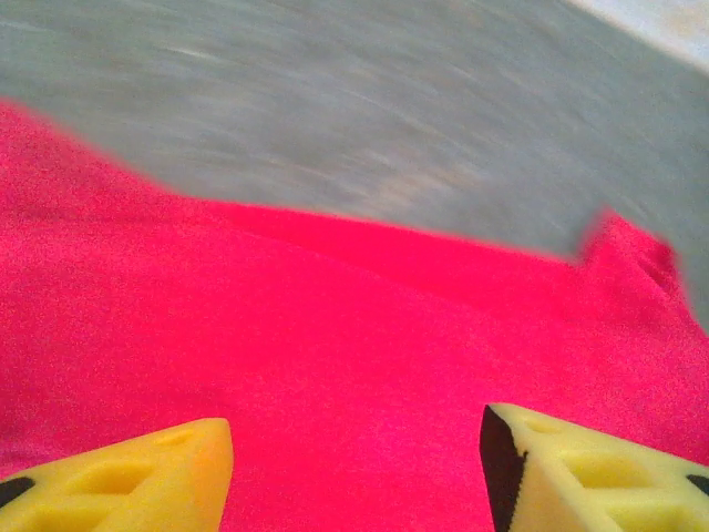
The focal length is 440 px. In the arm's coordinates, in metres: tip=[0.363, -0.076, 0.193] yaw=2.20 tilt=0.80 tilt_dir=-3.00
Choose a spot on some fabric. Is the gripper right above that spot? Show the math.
Fabric: pixel (352, 344)
Spot straight below the gripper: (227, 394)
Error right in the image ≈ 0.074 m
Error up in the image ≈ 0.029 m
Image right, in the arm's axes = (cos(yaw), sin(yaw)) = (cos(2.20), sin(2.20)) = (-0.589, 0.808)
Image up, in the arm's axes = (-sin(yaw), cos(yaw)) = (-0.808, -0.589)
Move = error right × image right + error up × image up = 0.074 × (-0.589, 0.808) + 0.029 × (-0.808, -0.589) = (-0.067, 0.043) m
Goal = tip + move = (0.363, -0.076) + (-0.067, 0.043) = (0.296, -0.033) m
Length of the move = √((-0.067)² + 0.043²) = 0.080 m
Lined up (within 0.02 m)? 0.080 ≥ 0.02, so no
